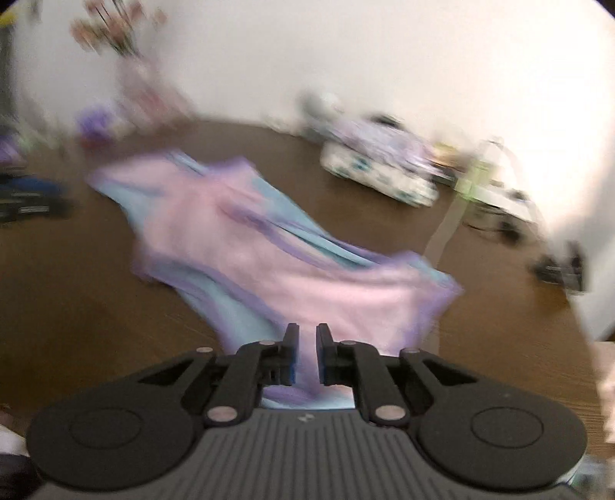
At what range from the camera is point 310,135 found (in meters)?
0.68

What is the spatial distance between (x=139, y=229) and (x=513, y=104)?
2.560 ft

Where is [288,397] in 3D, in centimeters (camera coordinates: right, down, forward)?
(-1.4, 9.2, 18.3)

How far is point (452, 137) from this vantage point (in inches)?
23.36

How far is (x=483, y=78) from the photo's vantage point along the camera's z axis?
1.552 feet

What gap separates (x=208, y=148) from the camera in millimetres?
554

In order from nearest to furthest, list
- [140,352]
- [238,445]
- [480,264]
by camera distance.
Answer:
[238,445], [140,352], [480,264]

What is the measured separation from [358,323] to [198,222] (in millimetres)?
211

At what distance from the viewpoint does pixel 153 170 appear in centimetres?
42.8

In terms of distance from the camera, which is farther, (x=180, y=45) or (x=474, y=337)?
(x=180, y=45)

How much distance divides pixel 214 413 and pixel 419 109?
0.73m

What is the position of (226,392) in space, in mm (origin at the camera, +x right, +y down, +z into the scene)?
(-21, 32, 65)

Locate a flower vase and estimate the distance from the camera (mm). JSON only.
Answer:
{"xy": [131, 58], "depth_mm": 634}

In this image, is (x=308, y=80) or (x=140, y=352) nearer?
(x=140, y=352)

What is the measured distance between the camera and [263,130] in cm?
71.1

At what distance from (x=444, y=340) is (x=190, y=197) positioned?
1.156ft

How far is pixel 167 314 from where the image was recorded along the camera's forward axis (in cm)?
22.5

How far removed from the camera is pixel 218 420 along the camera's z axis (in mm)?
53
